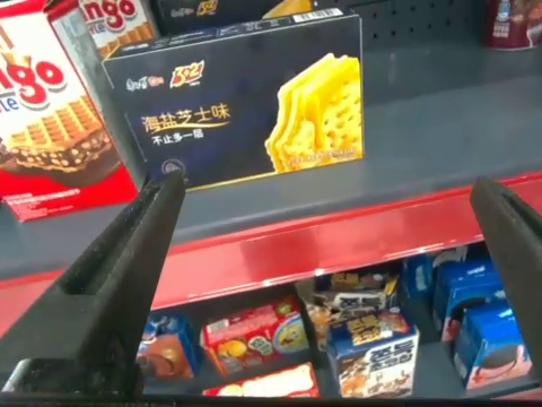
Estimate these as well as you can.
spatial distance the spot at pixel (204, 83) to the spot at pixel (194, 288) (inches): 5
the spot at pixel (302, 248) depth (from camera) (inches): 9
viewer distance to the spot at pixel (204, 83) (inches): 9
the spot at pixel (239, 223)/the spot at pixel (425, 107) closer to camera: spot at pixel (239, 223)
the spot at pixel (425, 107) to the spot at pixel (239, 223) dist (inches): 8
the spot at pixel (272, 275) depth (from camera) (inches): 10
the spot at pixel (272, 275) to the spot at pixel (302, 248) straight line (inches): 1
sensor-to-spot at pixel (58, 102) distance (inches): 9
